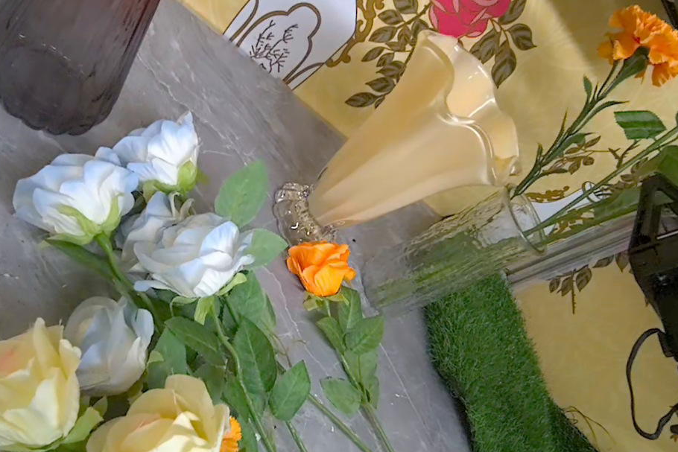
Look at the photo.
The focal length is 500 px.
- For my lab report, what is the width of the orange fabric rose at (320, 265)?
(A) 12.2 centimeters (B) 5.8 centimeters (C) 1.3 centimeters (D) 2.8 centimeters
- B
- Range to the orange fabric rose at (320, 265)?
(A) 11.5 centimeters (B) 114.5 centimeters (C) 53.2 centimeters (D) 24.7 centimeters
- C
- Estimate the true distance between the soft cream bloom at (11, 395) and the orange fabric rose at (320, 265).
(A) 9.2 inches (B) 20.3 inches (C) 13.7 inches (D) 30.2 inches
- C
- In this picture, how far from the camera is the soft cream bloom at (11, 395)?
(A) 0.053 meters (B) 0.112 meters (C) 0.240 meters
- C
